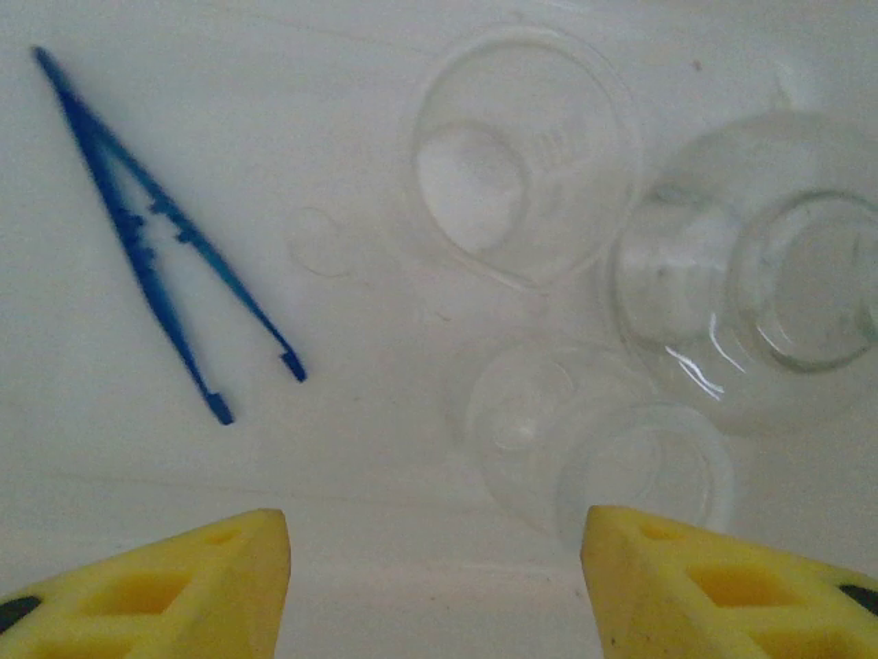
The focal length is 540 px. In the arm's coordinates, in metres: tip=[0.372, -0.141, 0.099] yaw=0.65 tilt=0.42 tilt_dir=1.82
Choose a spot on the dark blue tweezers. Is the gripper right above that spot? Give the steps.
Dark blue tweezers: pixel (99, 144)
Going straight down, the gripper lands at: (391, 426)
Error right in the picture ~ -0.080 m
Error up in the picture ~ 0.083 m
Picture right, in the arm's axes = (cos(yaw), sin(yaw)) = (cos(0.65), sin(0.65)) = (0.796, 0.605)
Picture up, in the arm's axes = (-sin(yaw), cos(yaw)) = (-0.605, 0.796)
Move = error right * picture right + error up * picture up = -0.080 * (0.796, 0.605) + 0.083 * (-0.605, 0.796) = (-0.114, 0.018) m
Target = tip + move = (0.372, -0.141) + (-0.114, 0.018) = (0.258, -0.123) m
Distance to move = sqrt((-0.114)**2 + 0.018**2) = 0.115 m
Lined up (within 0.02 m)? 0.115 >= 0.02, so no
